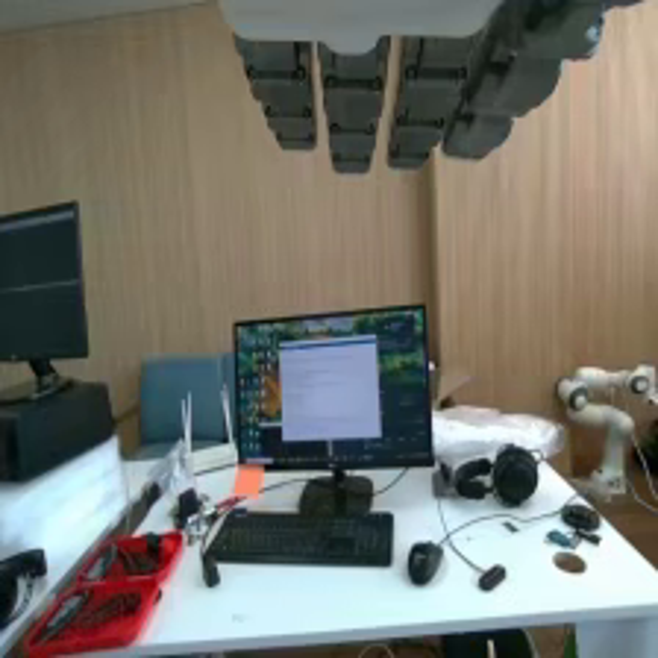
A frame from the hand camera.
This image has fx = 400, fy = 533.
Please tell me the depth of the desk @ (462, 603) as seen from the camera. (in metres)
0.765 m.

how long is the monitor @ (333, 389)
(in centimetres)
54.9 cm.

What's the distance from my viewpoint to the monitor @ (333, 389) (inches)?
43.5 in.

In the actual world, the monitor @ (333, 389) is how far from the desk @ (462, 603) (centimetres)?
50.0 cm.

